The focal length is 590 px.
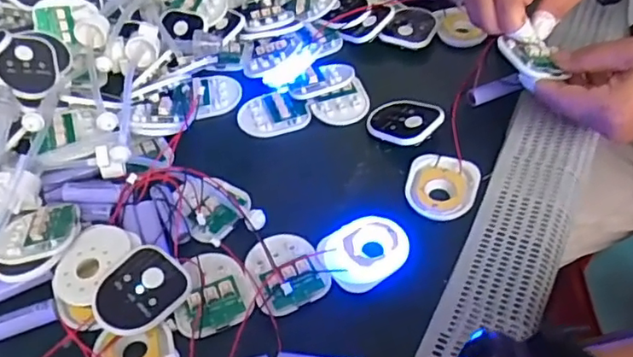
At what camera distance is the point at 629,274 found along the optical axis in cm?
128.9

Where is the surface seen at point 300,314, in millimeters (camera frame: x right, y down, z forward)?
(-10, 85, 369)

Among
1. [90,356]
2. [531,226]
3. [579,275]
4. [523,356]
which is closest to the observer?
[523,356]

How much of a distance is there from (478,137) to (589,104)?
9.6cm

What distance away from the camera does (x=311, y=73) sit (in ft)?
1.609

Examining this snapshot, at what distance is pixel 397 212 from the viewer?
0.413 m

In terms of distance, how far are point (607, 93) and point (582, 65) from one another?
4.4cm

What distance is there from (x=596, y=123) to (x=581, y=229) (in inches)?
11.48

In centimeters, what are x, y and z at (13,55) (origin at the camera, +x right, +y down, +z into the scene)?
(-24.1, -9.7, 47.1)

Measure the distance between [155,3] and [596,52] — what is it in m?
0.380

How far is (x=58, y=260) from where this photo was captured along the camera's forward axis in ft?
1.276

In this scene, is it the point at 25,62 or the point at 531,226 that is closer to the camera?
the point at 531,226

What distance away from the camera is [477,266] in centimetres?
38.4

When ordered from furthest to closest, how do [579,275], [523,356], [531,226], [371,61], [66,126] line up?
[579,275] → [371,61] → [66,126] → [531,226] → [523,356]

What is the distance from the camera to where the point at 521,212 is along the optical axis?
40.8cm

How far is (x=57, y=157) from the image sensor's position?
43.6 cm

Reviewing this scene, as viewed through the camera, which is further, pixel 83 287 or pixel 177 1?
pixel 177 1

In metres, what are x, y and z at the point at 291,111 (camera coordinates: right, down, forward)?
(-0.021, -0.055, 0.483)

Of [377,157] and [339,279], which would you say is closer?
[339,279]

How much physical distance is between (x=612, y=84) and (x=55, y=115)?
39.9 cm

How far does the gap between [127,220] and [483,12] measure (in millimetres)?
302

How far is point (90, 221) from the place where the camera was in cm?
41.9

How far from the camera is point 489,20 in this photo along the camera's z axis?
442 mm
